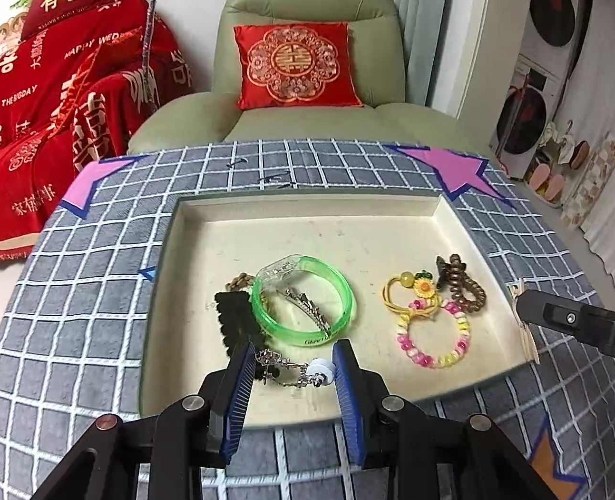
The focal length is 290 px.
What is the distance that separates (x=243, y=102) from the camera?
34.87 inches

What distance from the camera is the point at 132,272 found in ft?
0.794

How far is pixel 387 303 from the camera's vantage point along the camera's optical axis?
23.2 cm

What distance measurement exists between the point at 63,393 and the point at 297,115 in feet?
2.818

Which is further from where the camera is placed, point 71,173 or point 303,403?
point 71,173

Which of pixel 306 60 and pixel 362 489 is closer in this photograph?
pixel 362 489

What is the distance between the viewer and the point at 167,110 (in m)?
0.672

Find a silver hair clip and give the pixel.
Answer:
(307, 306)

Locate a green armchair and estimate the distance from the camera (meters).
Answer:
(379, 58), 0.975 meters

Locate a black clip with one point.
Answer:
[239, 318]

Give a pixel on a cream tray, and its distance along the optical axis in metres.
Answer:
(309,218), 0.308 metres

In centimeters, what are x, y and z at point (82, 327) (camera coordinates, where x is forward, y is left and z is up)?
(19.3, 19.5, -6.4)

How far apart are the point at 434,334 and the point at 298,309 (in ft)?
0.380

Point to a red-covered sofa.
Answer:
(28, 104)

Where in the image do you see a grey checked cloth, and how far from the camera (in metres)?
[100,308], 0.209 metres

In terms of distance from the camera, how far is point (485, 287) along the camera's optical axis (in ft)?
0.807

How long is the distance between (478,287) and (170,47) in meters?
1.553

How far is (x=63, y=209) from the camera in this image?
299mm

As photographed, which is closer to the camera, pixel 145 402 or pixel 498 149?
pixel 145 402

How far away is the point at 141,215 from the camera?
298 millimetres

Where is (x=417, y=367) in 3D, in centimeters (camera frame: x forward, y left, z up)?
(20.0, -8.5, -8.8)

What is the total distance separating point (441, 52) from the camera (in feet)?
3.303

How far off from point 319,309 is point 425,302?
9.1cm
